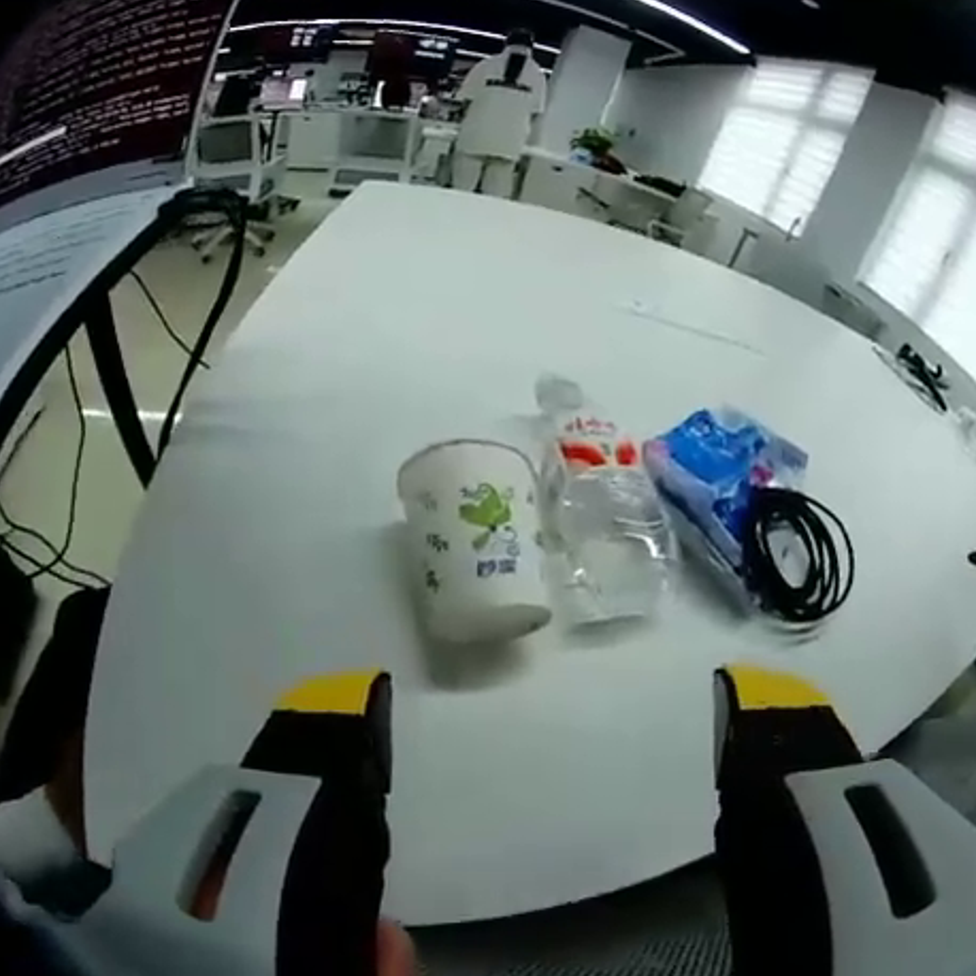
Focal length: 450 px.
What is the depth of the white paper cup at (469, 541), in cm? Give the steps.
Real size ≈ 5.7 cm
Edge pixels: (410, 548), (537, 534)
Size in the image = √((537 - 410)² + (548 - 534)²) = 128 px
Depth = focal length · real size / size in the image = 450 · 5.7 / 128 = 20.0 cm
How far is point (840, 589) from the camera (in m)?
0.321
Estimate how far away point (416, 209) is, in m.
0.708
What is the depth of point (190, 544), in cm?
18.4
